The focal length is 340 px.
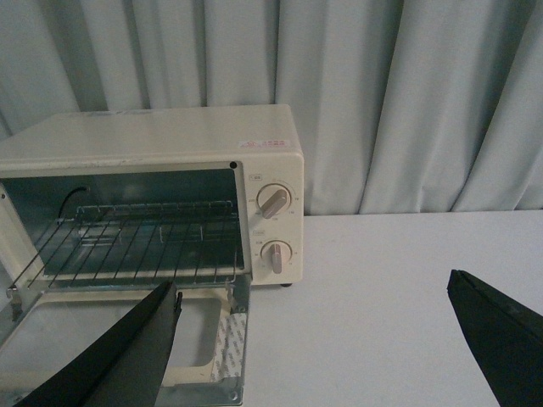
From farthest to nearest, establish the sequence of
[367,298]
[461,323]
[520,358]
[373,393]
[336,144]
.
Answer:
[336,144] → [367,298] → [373,393] → [461,323] → [520,358]

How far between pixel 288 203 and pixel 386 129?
237 mm

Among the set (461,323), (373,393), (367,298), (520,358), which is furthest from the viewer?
(367,298)

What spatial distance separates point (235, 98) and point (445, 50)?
0.937 feet

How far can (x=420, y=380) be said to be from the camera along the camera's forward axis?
1.075 feet

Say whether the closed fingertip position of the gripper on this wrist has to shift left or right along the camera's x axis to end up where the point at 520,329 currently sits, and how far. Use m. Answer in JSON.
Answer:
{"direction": "right", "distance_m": 0.046}

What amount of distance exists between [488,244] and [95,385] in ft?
1.925

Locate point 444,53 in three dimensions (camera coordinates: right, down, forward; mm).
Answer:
(226, -202, 440)

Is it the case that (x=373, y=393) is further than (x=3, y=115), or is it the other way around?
(x=3, y=115)

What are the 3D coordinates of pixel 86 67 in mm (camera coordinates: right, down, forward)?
(-257, -195, 465)

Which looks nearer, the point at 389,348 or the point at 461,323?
the point at 461,323

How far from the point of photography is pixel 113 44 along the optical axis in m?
0.434

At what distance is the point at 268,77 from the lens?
46.7cm

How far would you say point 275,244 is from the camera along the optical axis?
1.216 feet

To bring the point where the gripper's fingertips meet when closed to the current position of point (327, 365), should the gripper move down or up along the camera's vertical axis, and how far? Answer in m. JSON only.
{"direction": "down", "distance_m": 0.139}

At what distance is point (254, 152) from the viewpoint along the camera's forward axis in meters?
0.329

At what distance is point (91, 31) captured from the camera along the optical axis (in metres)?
0.421

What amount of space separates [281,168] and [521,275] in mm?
383

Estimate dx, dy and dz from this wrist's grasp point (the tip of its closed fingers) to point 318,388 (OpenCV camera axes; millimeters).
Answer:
(37, 152, 222)

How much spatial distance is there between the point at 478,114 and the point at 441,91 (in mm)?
82

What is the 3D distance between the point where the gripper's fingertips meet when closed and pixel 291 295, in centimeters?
33.3

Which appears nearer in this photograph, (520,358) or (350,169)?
(520,358)

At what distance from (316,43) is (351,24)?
0.164 ft

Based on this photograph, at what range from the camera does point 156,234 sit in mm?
480

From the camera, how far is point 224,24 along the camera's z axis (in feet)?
1.385

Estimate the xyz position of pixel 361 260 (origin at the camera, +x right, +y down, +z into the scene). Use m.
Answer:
(0.130, 0.077, 0.488)

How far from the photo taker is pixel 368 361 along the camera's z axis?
347mm
